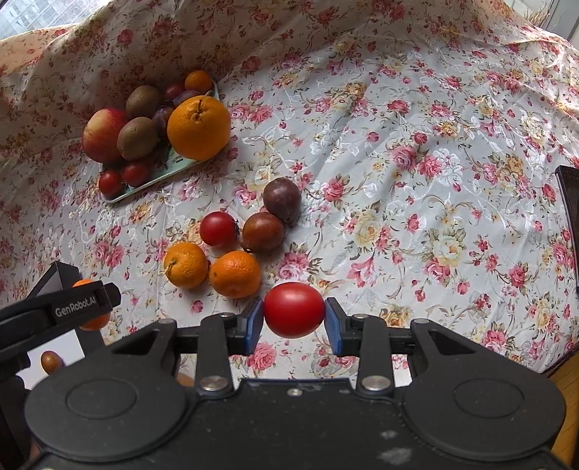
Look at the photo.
Along the depth axis, point (464, 304) lies beyond the red tomato near (293, 310) by 9 cm.
As for point (485, 237) and point (125, 181), the farther away is point (125, 181).
Point (327, 21) is at a depth of 27 cm.
The distance from the camera to point (267, 99) is 30 cm.
Point (400, 317) appears at a camera distance of 21 cm.
